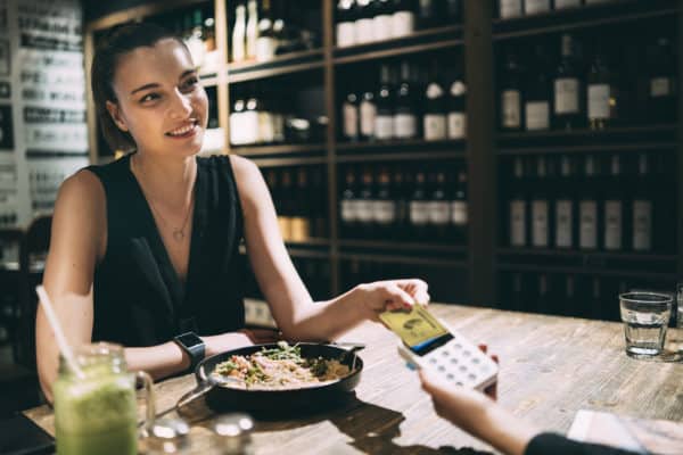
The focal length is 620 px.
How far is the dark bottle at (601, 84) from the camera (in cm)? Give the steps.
Edges: (600, 50), (600, 128)
Actual span: about 28.7 cm
Span in pixels = 128 - 50 = 78 px
Distance from the camera = focal length * actual span / span in pixels = 620 * 28.7 / 78 = 228.1 cm
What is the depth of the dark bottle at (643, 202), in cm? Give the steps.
Edges: (642, 153), (642, 251)
Actual span: about 34.8 cm
Span in pixels = 251 - 153 = 98 px
Distance from the camera = focal length * actual span / span in pixels = 620 * 34.8 / 98 = 220.2 cm
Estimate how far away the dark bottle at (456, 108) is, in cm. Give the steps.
Edges: (457, 77), (456, 139)
Actual span: about 26.1 cm
Span in pixels = sqrt((457 - 456)^2 + (139 - 77)^2) = 62 px
Distance from the camera = focal length * actual span / span in pixels = 620 * 26.1 / 62 = 261.0 cm
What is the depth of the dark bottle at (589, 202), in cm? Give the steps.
Edges: (588, 155), (588, 249)
Actual span: about 35.3 cm
Span in pixels = 249 - 155 = 94 px
Distance from the camera = focal length * actual span / span in pixels = 620 * 35.3 / 94 = 232.8 cm
